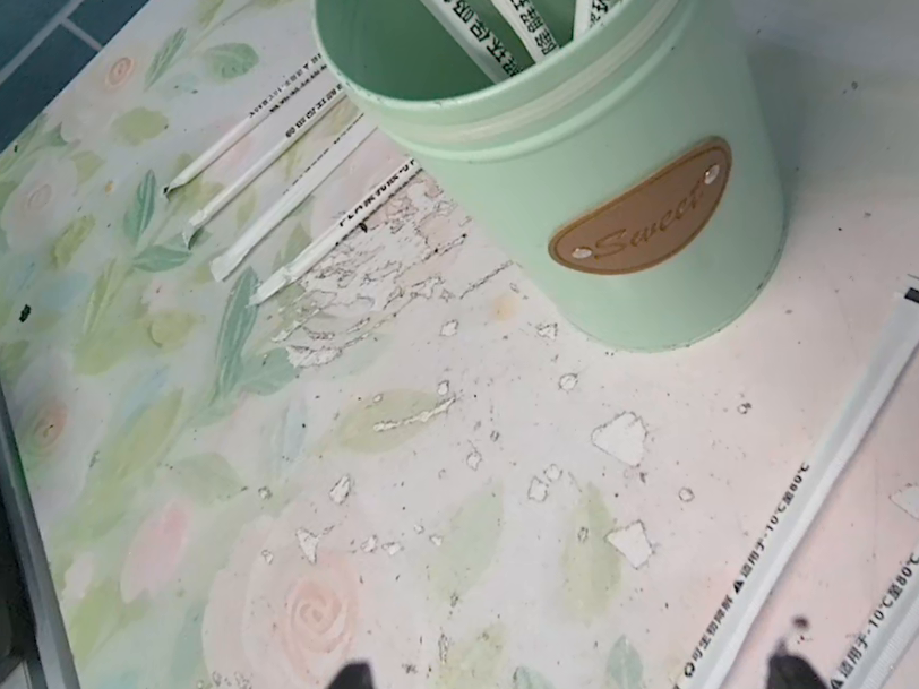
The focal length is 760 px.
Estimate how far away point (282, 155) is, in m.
0.432
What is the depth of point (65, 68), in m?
0.609
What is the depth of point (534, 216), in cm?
22.2
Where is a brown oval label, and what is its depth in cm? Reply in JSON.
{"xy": [656, 216], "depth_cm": 23.1}
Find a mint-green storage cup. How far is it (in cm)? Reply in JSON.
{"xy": [603, 160], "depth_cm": 20.4}
